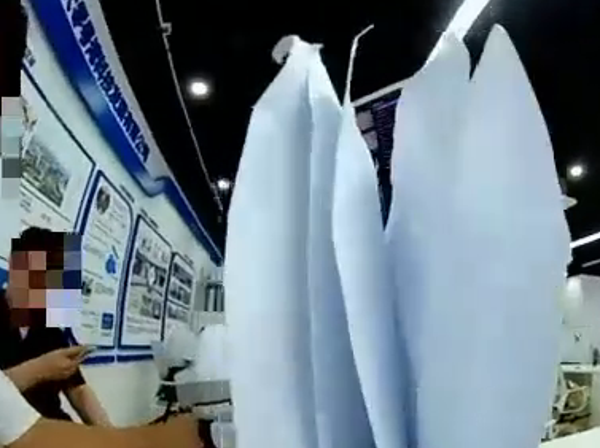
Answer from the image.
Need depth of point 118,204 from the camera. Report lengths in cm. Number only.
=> 228.7
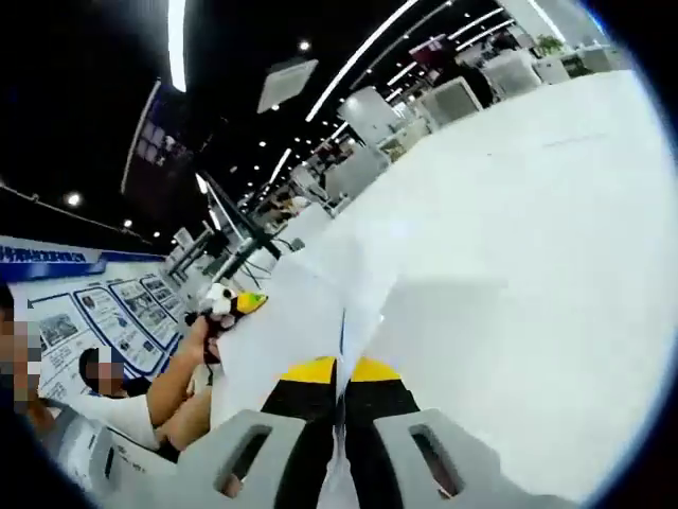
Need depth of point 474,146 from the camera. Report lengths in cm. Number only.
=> 36.5
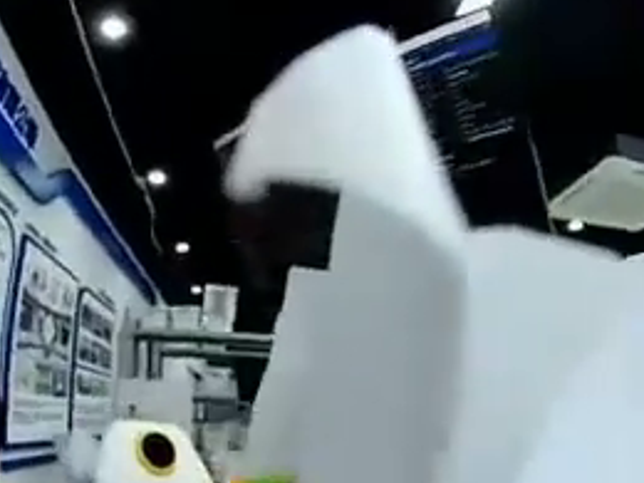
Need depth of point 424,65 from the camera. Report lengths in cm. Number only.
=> 72.6
